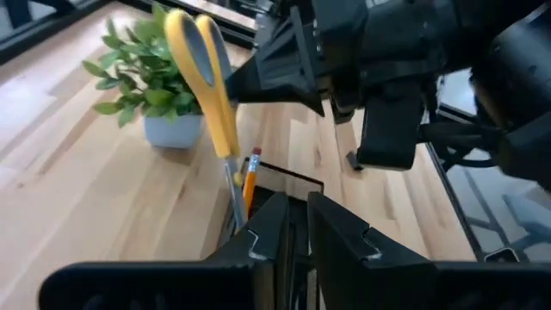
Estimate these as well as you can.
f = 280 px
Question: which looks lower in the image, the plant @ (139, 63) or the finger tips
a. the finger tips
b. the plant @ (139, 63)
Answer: a

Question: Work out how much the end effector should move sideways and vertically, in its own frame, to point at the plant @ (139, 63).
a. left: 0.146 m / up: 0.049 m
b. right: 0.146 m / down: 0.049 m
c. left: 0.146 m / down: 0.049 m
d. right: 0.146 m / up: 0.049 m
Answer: a

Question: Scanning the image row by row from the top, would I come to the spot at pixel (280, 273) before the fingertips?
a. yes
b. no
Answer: b

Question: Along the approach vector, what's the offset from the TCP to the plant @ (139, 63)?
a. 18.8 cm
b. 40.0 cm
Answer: a

